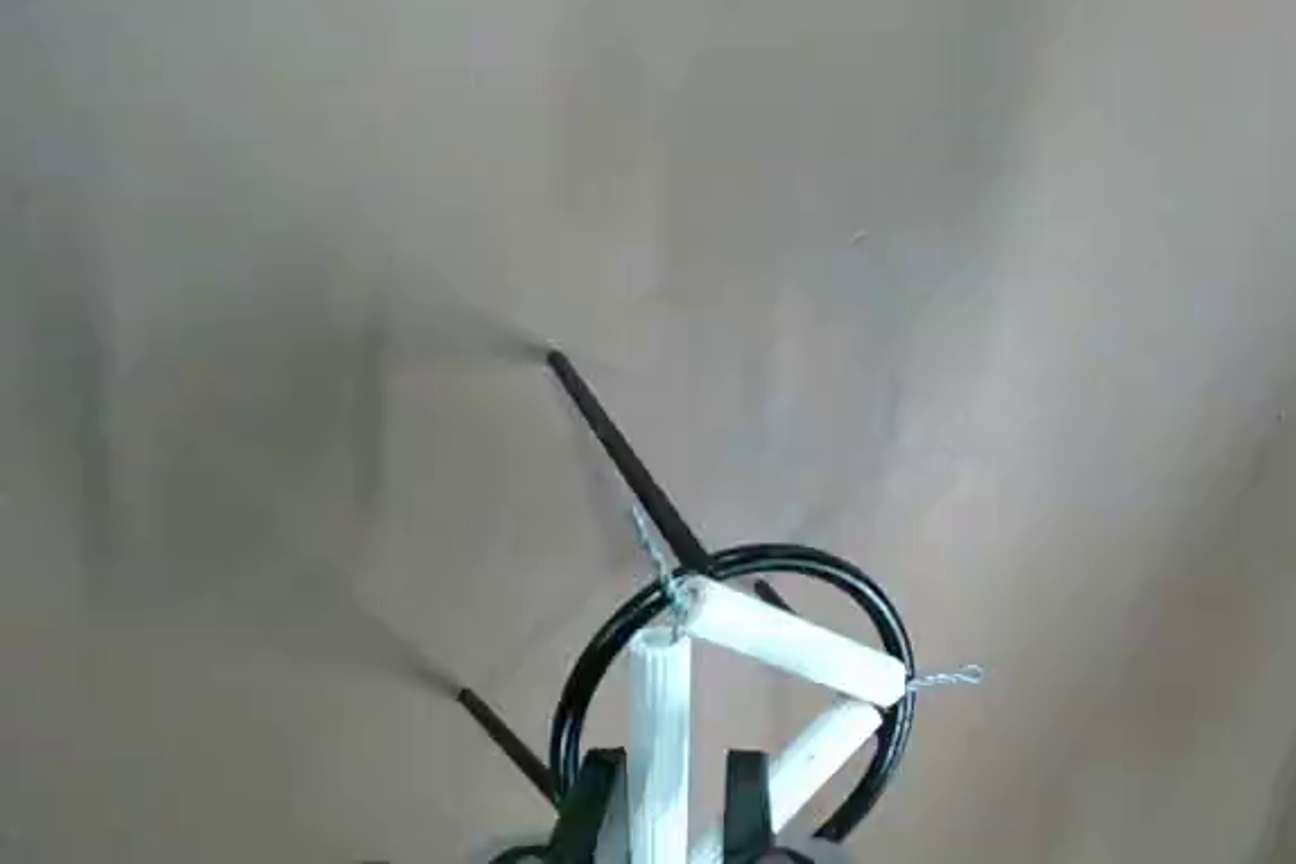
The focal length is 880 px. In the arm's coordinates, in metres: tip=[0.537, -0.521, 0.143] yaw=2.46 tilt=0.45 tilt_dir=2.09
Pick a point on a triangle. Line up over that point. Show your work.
Triangle: pixel (747, 718)
Where the gripper would land: (681, 799)
Error right in the picture ≈ 0.081 m
Error up in the picture ≈ -0.079 m, ignoring height (the point only appears above the landing spot because of the viewpoint)
Picture right, in the arm's axes = (cos(yaw), sin(yaw)) = (cos(2.46), sin(2.46)) = (-0.777, 0.630)
Picture up, in the arm's axes = (-sin(yaw), cos(yaw)) = (-0.630, -0.777)
Move = error right × picture right + error up × picture up = 0.081 × (-0.777, 0.630) + (-0.079) × (-0.630, -0.777) = (-0.013, 0.112) m
Target = tip + move = (0.537, -0.521) + (-0.013, 0.112) = (0.524, -0.409) m
Length of the move = √((-0.013)² + 0.112²) = 0.113 m
Lined up already (within 0.02 m)? 0.113 ≥ 0.02, so no
